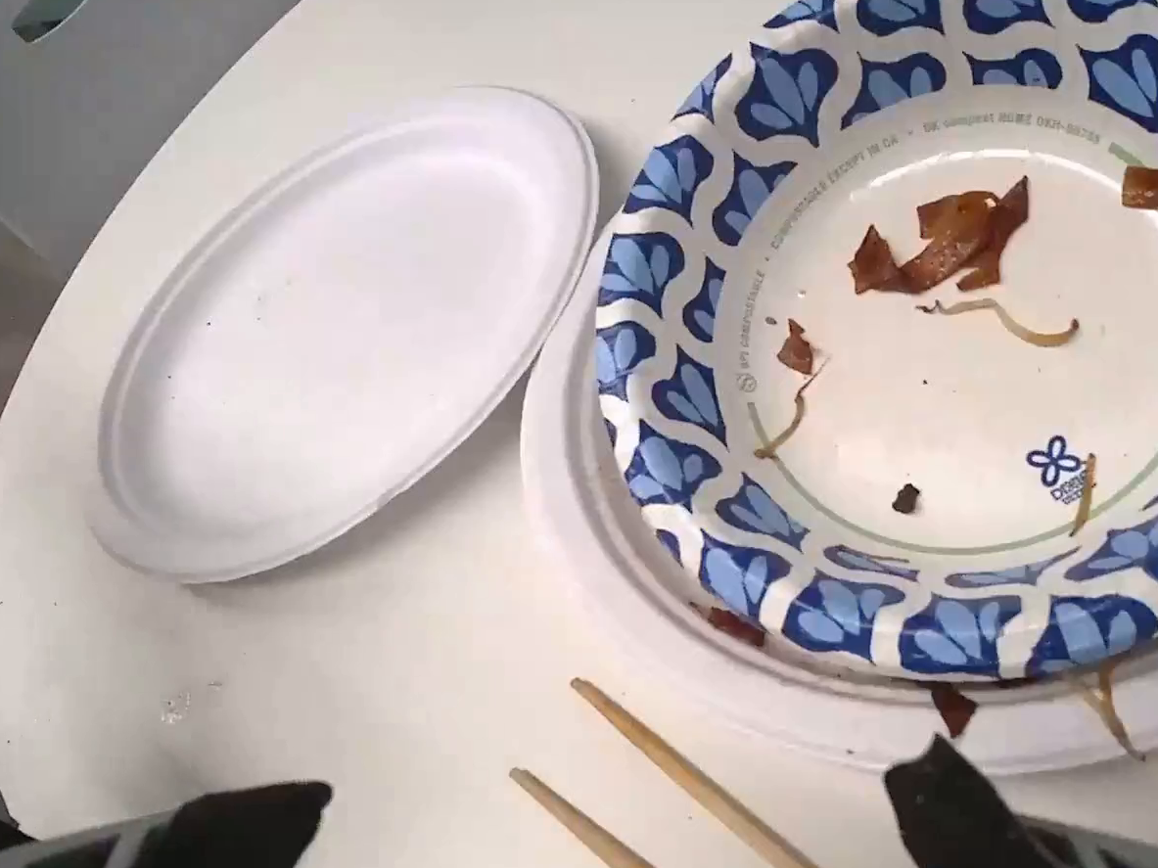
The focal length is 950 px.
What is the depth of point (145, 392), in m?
0.436
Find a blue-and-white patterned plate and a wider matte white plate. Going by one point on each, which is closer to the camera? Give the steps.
Blue-and-white patterned plate: pixel (974, 64), depth: about 23.8 cm
Wider matte white plate: pixel (374, 299), depth: about 40.1 cm
Depths: 23.8 < 40.1
Closer to the camera: blue-and-white patterned plate
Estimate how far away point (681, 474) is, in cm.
23.8
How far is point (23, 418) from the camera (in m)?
0.484
